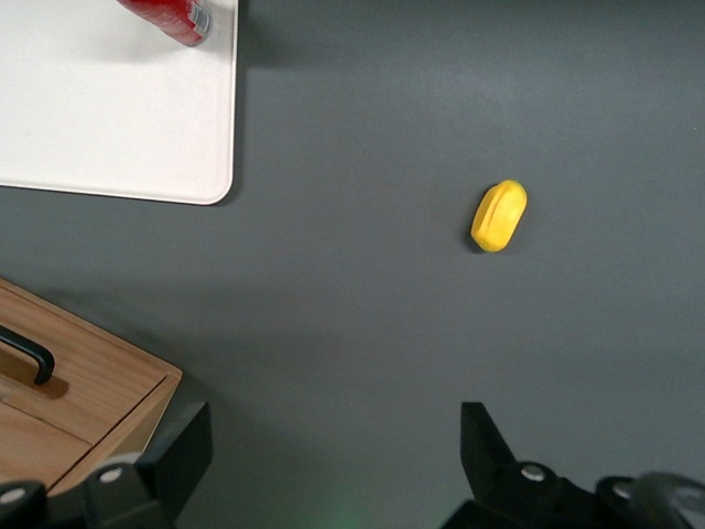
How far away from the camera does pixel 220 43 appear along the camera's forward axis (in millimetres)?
460

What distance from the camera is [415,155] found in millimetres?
486

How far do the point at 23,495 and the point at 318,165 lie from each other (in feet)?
1.41

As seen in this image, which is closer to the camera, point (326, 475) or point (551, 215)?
point (551, 215)

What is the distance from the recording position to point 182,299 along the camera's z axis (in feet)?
1.71

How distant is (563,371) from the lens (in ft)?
1.77

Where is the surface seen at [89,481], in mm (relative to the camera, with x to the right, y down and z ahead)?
(-61, 49, 96)

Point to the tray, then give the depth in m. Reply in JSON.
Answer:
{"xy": [111, 121], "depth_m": 0.476}

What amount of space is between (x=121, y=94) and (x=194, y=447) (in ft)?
1.55

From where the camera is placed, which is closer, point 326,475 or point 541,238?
point 541,238

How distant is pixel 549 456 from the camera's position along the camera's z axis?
1.860 ft

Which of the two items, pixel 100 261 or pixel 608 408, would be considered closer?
pixel 100 261

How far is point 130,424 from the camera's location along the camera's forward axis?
41.5 centimetres

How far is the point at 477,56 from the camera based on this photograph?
464 millimetres

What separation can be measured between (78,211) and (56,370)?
0.19 metres

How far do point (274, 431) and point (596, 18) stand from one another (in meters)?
0.62

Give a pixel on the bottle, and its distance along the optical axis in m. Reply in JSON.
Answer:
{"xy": [166, 17], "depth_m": 0.379}

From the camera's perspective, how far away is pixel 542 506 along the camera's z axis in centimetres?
8.3

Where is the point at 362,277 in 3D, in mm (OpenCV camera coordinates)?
(7, 15, 515)
